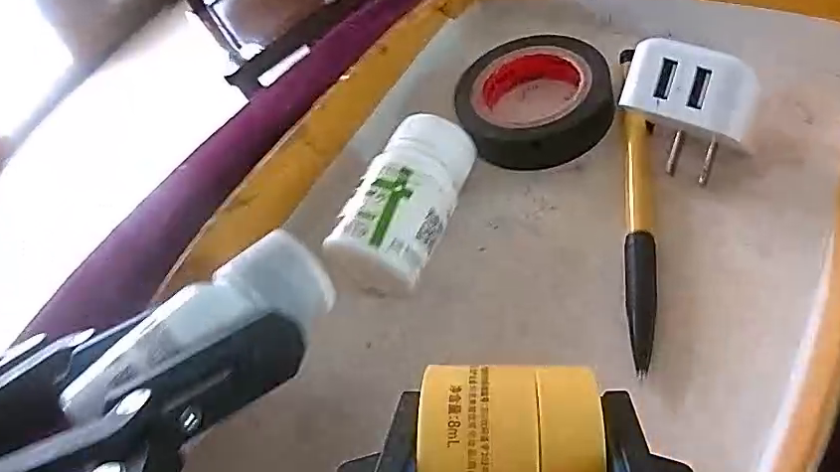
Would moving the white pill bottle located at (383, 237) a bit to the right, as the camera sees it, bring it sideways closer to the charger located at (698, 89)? Yes.
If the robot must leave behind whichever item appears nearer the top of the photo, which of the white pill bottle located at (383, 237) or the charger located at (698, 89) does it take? The white pill bottle.
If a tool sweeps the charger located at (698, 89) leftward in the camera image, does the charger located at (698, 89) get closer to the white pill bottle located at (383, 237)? Yes.
